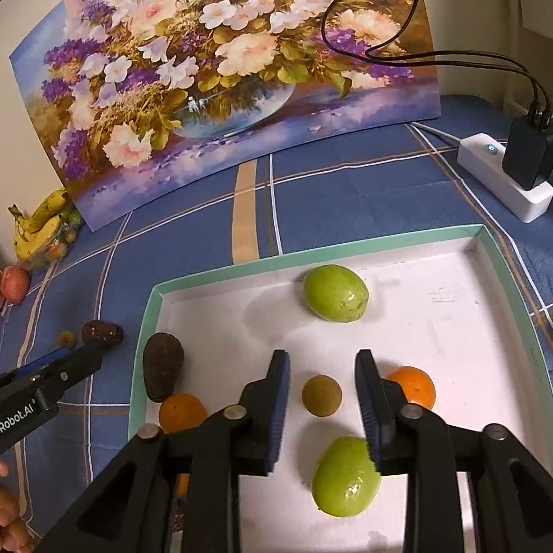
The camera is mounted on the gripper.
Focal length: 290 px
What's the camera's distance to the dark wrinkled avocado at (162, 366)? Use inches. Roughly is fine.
Approx. 7 in.
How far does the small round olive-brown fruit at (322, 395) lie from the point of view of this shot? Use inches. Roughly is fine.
Approx. 6 in.
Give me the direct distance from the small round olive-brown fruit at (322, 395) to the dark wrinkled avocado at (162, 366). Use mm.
Approx. 122 mm.
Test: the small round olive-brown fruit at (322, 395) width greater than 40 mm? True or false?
False.
